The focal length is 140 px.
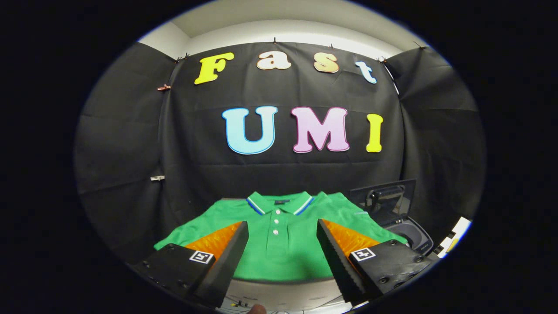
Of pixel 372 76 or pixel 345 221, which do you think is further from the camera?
pixel 372 76

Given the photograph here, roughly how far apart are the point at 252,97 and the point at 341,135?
604mm

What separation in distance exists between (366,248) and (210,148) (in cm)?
87.8

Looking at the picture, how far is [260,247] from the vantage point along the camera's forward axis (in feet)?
0.579

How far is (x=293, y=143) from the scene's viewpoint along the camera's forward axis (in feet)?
2.672

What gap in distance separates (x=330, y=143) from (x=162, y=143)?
109.9cm

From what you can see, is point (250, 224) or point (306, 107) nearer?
point (250, 224)

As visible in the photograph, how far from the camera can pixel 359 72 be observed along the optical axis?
76.1cm

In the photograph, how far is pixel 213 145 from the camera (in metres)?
0.781

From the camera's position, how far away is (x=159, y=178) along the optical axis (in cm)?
68.2

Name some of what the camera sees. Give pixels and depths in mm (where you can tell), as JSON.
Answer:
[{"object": "green polo shirt", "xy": [279, 238], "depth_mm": 200}, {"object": "washing machine", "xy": [407, 233]}]

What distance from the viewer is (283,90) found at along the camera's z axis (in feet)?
2.517

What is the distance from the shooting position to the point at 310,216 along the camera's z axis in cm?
26.9

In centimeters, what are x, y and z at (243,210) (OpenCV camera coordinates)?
(-9.0, 12.8, 31.1)

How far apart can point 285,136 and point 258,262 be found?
740mm

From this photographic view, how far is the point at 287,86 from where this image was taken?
0.764 meters

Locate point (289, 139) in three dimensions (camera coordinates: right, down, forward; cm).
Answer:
(4.5, -15.2, 81.0)
